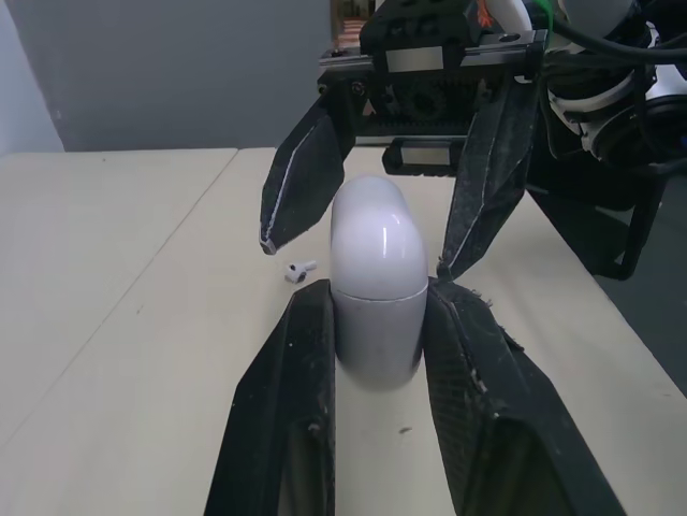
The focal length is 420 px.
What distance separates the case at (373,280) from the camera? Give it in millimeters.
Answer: 80 mm from the camera.
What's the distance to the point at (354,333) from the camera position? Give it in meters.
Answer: 0.08 m or so.
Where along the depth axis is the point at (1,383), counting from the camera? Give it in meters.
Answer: Maybe 0.28 m.
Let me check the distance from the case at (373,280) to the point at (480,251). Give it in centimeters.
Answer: Looks like 3 cm.
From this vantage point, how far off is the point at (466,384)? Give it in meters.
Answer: Looks like 0.06 m.
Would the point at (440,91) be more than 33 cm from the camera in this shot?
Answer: No.
